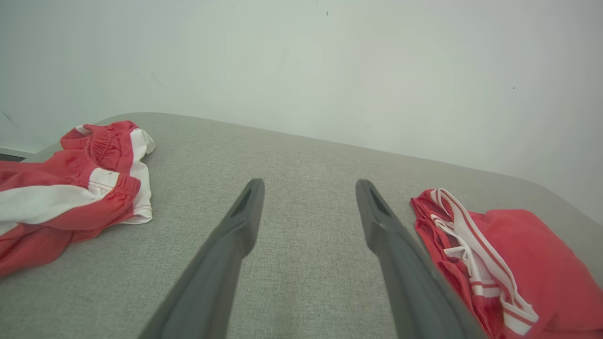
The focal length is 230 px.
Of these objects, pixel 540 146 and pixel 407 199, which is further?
pixel 540 146

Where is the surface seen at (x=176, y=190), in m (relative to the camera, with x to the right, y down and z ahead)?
(-0.137, 0.031, 0.256)

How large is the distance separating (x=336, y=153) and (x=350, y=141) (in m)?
0.283

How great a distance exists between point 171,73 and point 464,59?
74.8 cm

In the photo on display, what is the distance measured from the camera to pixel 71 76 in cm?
56.2

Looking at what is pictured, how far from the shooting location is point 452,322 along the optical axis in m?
0.051

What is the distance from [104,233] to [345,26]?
0.580 m

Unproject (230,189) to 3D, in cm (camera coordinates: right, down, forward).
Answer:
(-8.0, 3.2, 27.1)

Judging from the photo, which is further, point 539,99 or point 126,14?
point 539,99

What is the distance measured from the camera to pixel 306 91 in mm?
600

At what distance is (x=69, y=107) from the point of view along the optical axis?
0.602 meters

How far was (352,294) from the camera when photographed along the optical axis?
0.196 m

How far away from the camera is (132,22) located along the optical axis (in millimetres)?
511

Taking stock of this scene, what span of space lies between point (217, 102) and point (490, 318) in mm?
643

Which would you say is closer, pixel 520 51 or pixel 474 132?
pixel 520 51

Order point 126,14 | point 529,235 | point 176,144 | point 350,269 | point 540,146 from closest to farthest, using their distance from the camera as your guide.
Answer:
point 350,269, point 529,235, point 176,144, point 126,14, point 540,146

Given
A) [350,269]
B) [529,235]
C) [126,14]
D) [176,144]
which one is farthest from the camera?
[126,14]

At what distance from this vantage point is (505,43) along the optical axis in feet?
1.814

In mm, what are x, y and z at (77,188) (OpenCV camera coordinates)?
(-181, 21, 180)

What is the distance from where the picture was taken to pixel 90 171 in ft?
0.642

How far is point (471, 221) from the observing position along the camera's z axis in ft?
0.769

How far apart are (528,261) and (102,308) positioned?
1.257 ft

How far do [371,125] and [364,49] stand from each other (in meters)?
0.204
